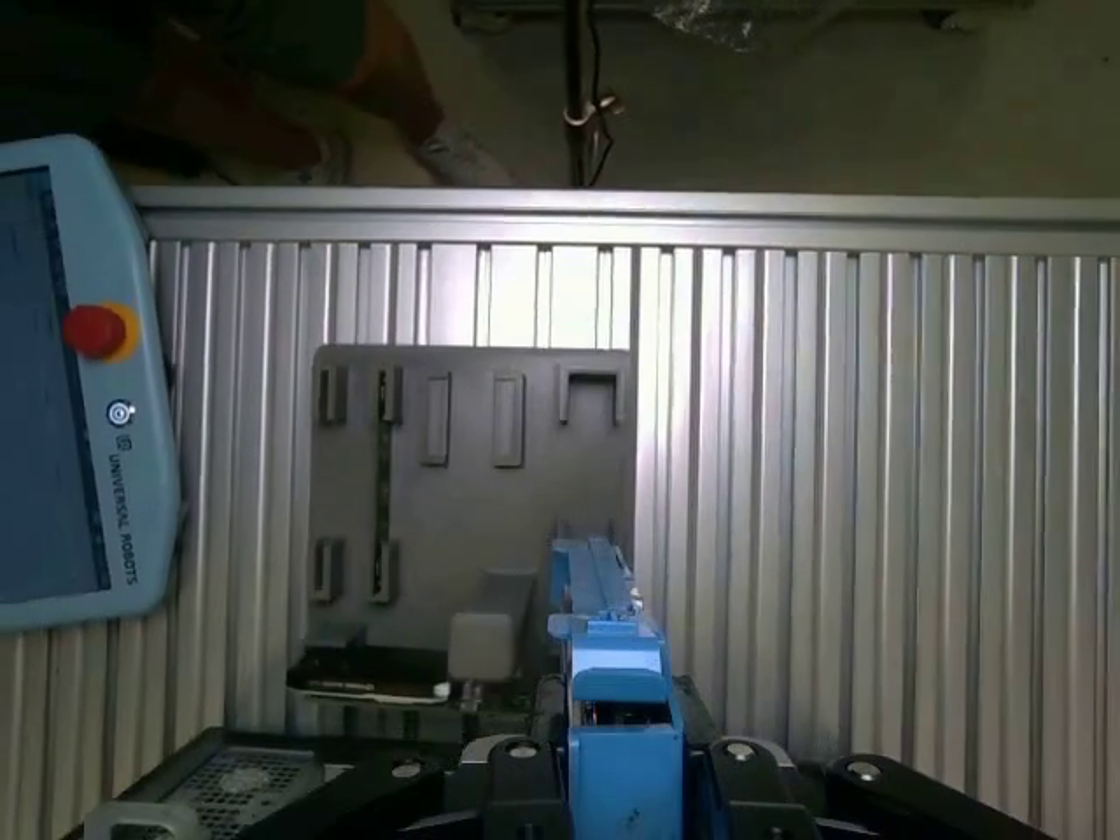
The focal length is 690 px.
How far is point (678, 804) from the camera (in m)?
0.102
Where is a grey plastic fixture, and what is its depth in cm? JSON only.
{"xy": [473, 490], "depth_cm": 43.1}
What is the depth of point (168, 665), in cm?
44.5
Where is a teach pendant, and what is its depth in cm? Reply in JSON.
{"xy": [70, 366], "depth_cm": 41.4}
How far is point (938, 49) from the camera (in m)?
1.246
